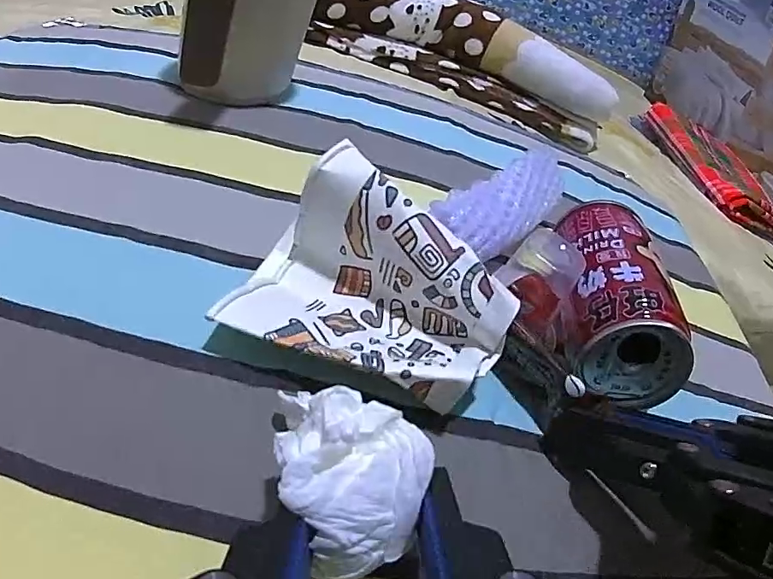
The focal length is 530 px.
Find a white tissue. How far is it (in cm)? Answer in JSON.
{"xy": [354, 464], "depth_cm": 10.0}
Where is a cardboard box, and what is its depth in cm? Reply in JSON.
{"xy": [748, 67], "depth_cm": 81.9}
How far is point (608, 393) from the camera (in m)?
0.185
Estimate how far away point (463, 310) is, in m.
0.159
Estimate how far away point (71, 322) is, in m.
0.147
